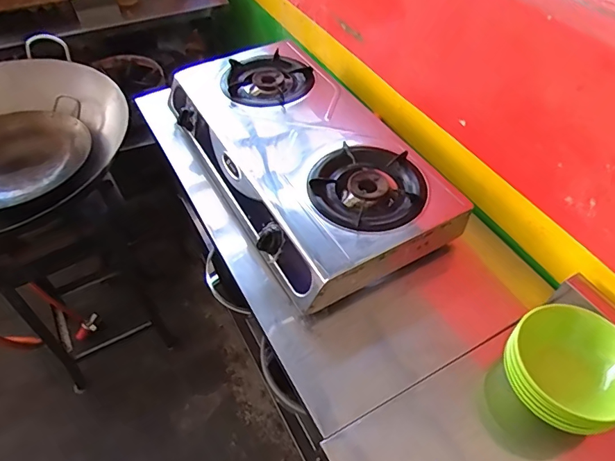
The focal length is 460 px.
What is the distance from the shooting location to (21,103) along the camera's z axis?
1205mm

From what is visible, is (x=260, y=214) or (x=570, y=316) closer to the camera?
(x=570, y=316)

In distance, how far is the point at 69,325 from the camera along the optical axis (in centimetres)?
168.2

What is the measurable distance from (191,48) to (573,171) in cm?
201.1

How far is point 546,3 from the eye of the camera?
0.70m

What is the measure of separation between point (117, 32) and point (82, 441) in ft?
4.70

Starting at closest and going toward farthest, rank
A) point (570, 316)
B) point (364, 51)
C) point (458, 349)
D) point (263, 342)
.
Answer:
point (570, 316) < point (458, 349) < point (263, 342) < point (364, 51)

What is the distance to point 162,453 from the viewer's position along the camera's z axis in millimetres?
1535

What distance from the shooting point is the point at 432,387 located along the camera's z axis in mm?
755

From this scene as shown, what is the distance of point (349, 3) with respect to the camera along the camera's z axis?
118.4cm

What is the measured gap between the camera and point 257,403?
5.160 ft

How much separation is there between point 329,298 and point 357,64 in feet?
2.40

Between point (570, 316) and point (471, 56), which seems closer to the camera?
point (570, 316)

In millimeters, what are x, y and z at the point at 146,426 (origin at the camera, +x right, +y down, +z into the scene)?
(-548, 669, 1558)

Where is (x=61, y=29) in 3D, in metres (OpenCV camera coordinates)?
(-0.860, -0.703, 1.596)

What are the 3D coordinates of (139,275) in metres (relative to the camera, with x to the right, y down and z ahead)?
(-0.654, 0.175, 1.780)

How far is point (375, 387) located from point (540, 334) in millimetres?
266

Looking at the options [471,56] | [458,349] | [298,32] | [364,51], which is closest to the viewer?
[458,349]

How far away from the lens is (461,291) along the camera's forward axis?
891mm

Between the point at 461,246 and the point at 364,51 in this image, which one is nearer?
the point at 461,246

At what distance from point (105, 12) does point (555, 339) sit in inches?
67.13

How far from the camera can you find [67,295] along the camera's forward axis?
1718mm

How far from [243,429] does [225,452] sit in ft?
0.30
